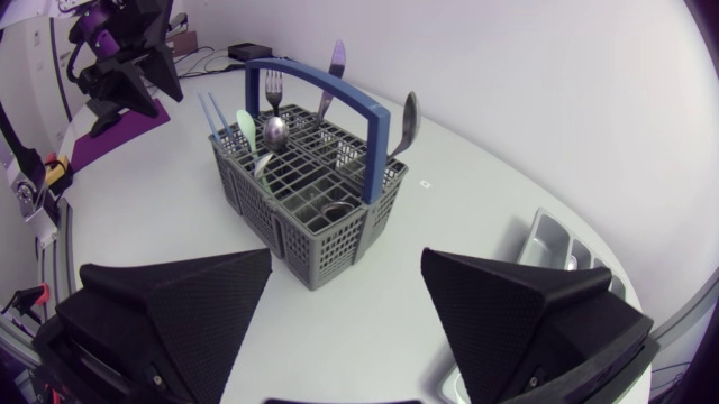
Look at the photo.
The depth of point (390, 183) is 264mm.
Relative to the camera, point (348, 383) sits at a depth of 209mm.
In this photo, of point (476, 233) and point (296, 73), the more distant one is point (476, 233).
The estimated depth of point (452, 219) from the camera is 402mm.
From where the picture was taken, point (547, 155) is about 486mm away.
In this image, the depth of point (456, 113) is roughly 624mm.
